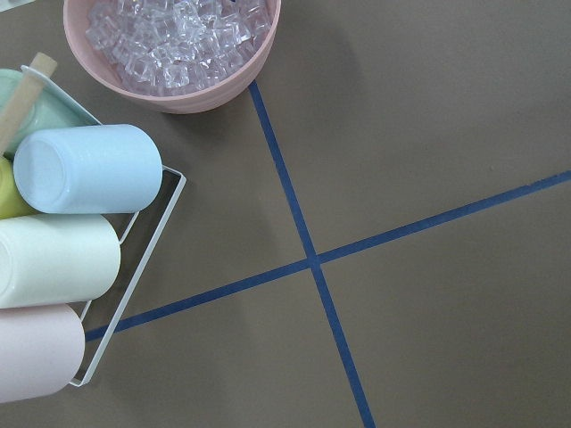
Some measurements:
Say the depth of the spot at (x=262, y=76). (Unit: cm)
45.5 cm
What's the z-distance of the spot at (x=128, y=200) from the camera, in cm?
32.2 cm
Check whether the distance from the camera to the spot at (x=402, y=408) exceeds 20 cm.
yes
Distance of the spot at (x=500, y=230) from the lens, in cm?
41.4 cm
